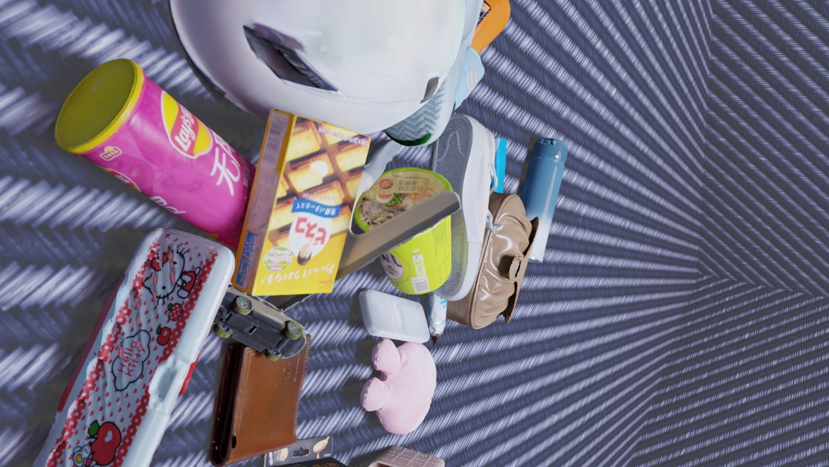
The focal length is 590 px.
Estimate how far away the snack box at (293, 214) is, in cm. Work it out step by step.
Opposite edges: (321, 122), (277, 295)
Actual size parallel to the image plane ≈ 14.2 cm
Size in pixels = √((321 − 277)² + (295 − 122)²) = 179 px
Depth = focal length × actual size / size in pixels = 590 × 14.2 / 179 = 46.8 cm
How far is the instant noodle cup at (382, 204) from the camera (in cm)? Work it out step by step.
Opposite edges: (403, 167), (404, 293)
Actual size parallel to the image plane ≈ 14.7 cm
Size in pixels = √((404 − 403)² + (293 − 167)²) = 126 px
Depth = focal length × actual size / size in pixels = 590 × 14.7 / 126 = 68.8 cm
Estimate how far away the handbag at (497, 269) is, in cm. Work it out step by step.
Opposite edges: (518, 195), (466, 326)
Actual size parallel to the image plane ≈ 20.8 cm
Size in pixels = √((518 − 466)² + (326 − 195)²) = 141 px
Depth = focal length × actual size / size in pixels = 590 × 20.8 / 141 = 87.0 cm
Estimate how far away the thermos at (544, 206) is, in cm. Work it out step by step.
Opposite edges: (556, 138), (529, 259)
Actual size parallel to the image plane ≈ 21.6 cm
Size in pixels = √((556 − 529)² + (259 − 138)²) = 124 px
Depth = focal length × actual size / size in pixels = 590 × 21.6 / 124 = 102.8 cm
